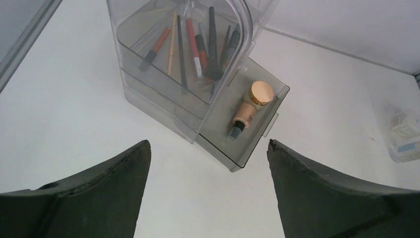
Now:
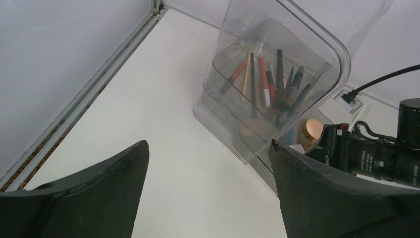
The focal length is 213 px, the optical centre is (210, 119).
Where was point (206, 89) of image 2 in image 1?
[126, 70]
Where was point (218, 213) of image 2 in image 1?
[167, 201]
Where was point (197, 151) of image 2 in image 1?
[137, 139]
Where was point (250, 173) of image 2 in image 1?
[199, 152]
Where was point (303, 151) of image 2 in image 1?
[252, 119]
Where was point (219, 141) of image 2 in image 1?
[161, 123]
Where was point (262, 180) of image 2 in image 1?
[212, 156]
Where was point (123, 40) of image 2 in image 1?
[28, 21]
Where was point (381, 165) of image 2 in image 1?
moved
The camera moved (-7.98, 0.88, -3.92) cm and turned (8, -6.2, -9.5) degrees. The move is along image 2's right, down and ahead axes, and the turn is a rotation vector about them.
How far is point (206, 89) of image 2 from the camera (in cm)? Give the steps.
Match in image 1: (126, 70)
Lens distortion: small
With the camera's turn undone = (126, 70) rotated by (-8, 6.2, 9.5) degrees = (160, 91)
Parallax in x = 160 - 206 = -46 px
Pixels from centre = 160 - 210 = -50 px
Depth = (focal length · move right - pixels from centre · move ahead) / parallax = (213 · (-7.98) - (-50) · (-3.92)) / (-46) = (-1699.74 - 196) / (-46) = -1895.74 / (-46) = 41.2 cm
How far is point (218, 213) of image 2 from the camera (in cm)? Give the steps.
Match in image 1: (167, 201)
Lens distortion: small
With the camera's turn undone = (167, 201) rotated by (-8, 6.2, 9.5) degrees = (173, 228)
Parallax in x = 173 - 218 = -45 px
Pixels from centre = 173 - 210 = -37 px
Depth = (focal length · move right - pixels from centre · move ahead) / parallax = (213 · (-7.98) - (-37) · (-3.92)) / (-45) = (-1699.74 - 145.04) / (-45) = -1844.78 / (-45) = 41.0 cm
